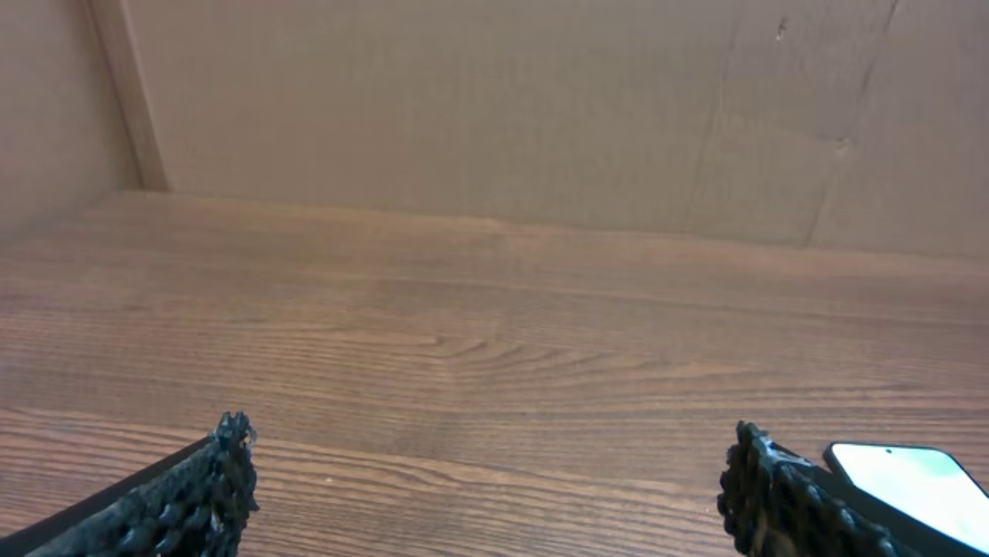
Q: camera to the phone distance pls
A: approximately 29.7 cm
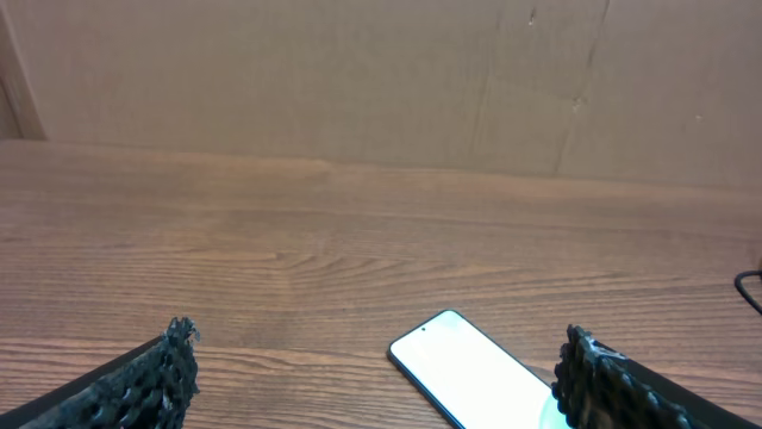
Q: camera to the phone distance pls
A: approximately 27.6 cm
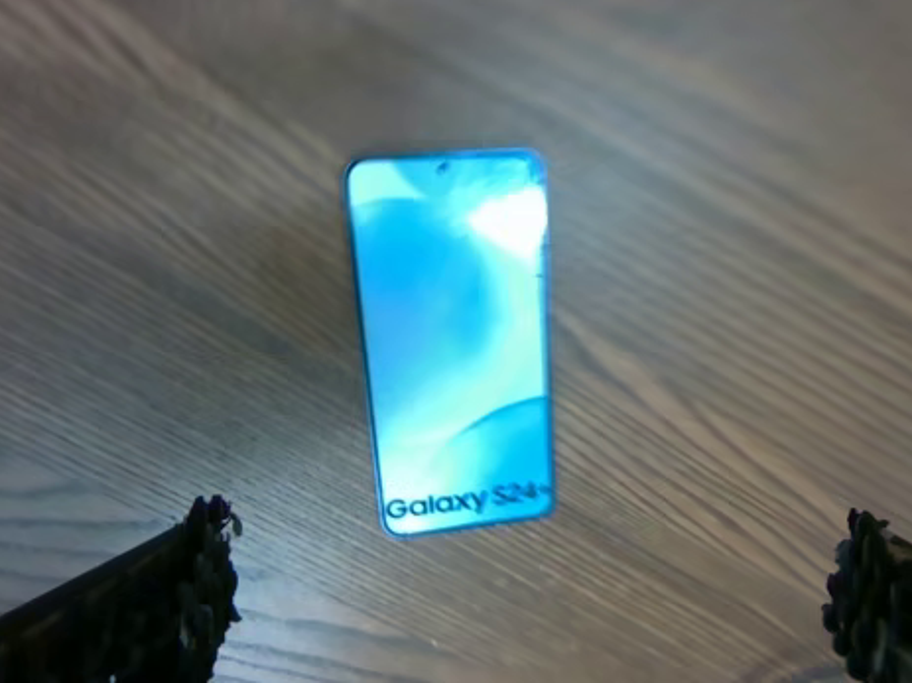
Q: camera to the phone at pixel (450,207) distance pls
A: approximately 24.9 cm
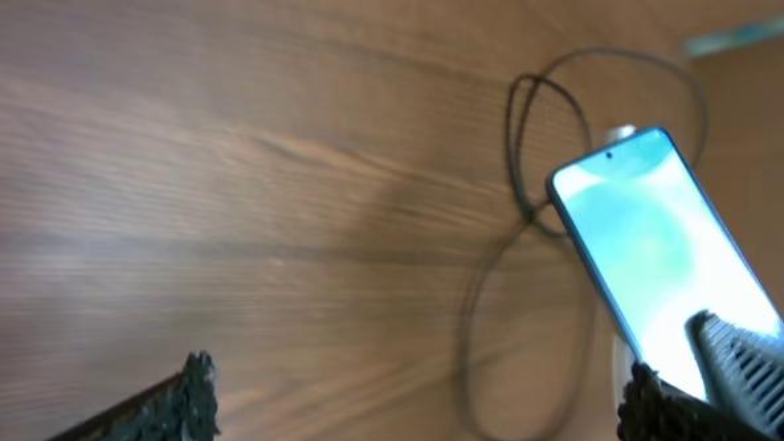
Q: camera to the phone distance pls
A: approximately 21.5 cm
